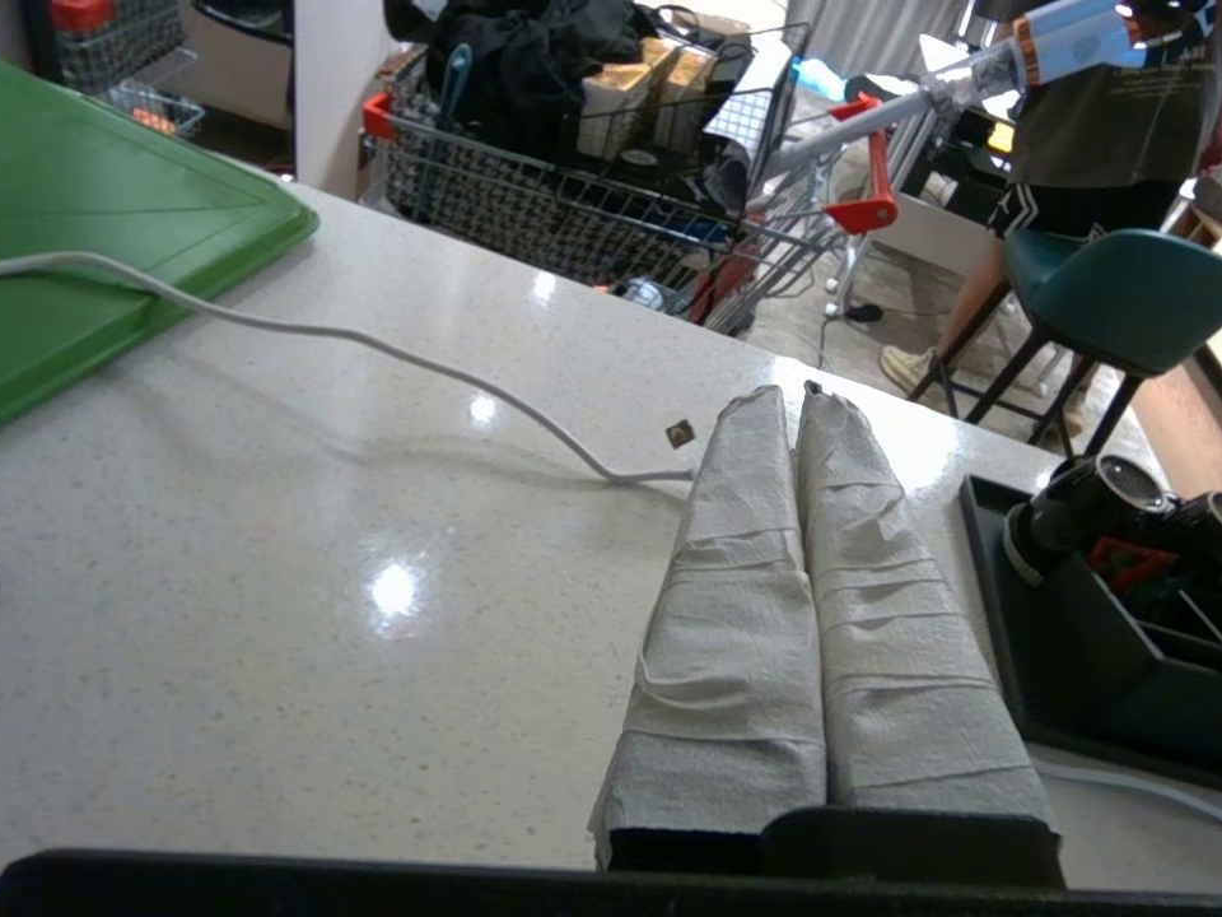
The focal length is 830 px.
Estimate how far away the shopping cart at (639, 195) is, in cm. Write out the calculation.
True size ≈ 72.0 cm
Edges: (375, 180), (894, 211)
Size in pixels = √((894 − 375)² + (211 − 180)²) = 520 px
Distance = focal length × true size / size in pixels = 830 × 72.0 / 520 = 114.9 cm
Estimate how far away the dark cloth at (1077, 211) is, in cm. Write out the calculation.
True size ≈ 39.6 cm
Edges: (993, 213), (1168, 209)
Size in pixels = √((1168 − 993)² + (213 − 209)²) = 175 px
Distance = focal length × true size / size in pixels = 830 × 39.6 / 175 = 187.8 cm
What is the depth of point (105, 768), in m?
0.342
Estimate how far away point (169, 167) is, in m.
0.616
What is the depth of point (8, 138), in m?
0.581
